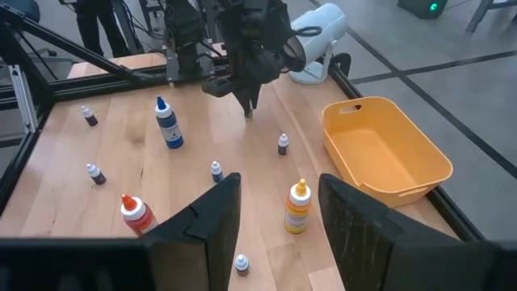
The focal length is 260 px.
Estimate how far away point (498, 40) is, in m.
2.516
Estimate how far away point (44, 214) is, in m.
0.439
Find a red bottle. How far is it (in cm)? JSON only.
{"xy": [139, 217], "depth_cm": 34.2}
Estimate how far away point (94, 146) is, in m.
0.546
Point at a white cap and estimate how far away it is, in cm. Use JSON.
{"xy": [241, 259], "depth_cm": 35.1}
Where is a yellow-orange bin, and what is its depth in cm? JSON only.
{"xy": [390, 162], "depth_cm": 48.9}
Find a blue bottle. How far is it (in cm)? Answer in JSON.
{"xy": [166, 116], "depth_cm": 48.1}
